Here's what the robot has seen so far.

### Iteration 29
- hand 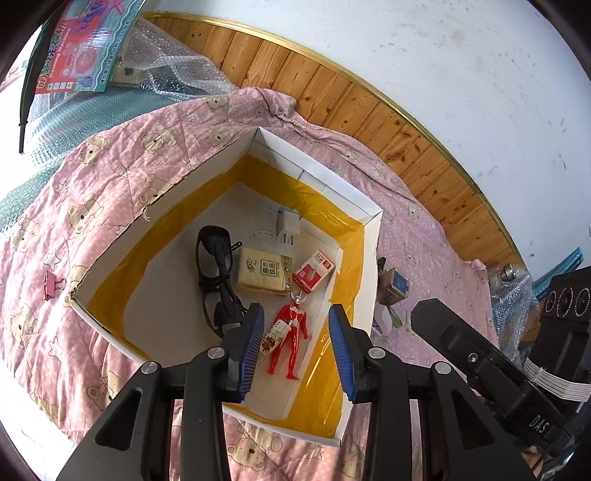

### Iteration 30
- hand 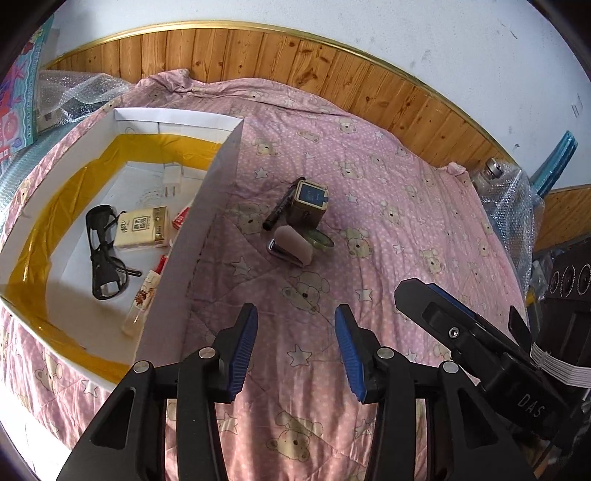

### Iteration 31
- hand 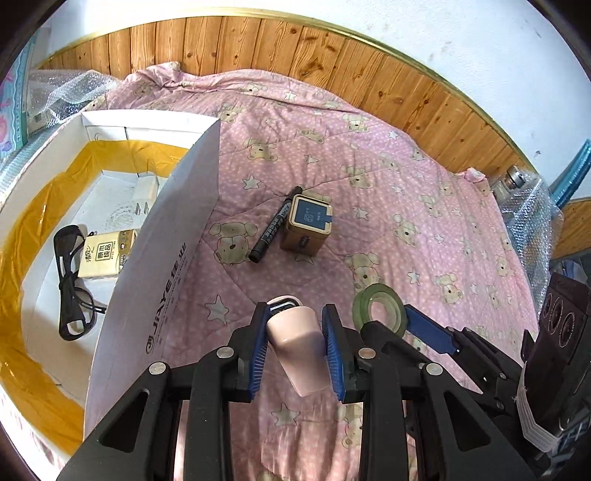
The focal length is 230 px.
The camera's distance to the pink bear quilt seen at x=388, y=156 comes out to 45.3 centimeters.
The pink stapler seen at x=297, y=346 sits 9.8 centimeters from the camera.
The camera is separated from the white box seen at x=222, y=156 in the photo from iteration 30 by 21.2 centimeters.
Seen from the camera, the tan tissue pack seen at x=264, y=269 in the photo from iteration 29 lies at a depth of 28.7 centimeters.
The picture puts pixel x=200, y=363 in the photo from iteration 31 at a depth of 7.0 centimeters.
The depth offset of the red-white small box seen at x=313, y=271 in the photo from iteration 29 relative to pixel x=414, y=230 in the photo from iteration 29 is -26.6 centimeters.
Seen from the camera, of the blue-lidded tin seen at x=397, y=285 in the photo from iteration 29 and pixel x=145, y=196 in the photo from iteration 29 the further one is the blue-lidded tin seen at x=397, y=285 in the photo from iteration 29.
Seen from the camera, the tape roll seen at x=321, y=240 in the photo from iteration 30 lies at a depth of 30.9 centimeters.
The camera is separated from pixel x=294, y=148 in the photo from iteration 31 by 37.5 centimeters.
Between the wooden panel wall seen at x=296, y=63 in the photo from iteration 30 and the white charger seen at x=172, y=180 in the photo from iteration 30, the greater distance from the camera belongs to the wooden panel wall.
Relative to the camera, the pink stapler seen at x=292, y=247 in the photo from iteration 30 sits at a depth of 28.4 centimeters.
